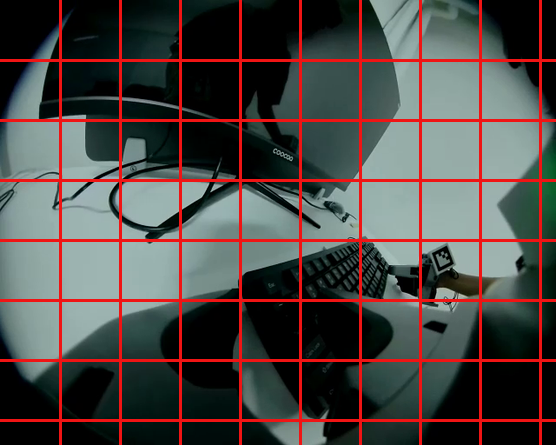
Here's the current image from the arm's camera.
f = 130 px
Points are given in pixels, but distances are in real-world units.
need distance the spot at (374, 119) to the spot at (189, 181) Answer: 17.6 in
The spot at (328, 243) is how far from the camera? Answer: 11.6 in
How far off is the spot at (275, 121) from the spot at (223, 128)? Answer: 2.8 in
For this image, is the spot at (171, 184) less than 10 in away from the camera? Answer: yes
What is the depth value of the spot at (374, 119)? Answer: 9.3 in
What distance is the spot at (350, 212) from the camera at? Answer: 30.6 in
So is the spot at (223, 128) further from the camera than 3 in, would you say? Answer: yes
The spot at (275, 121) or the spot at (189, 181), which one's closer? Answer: the spot at (275, 121)
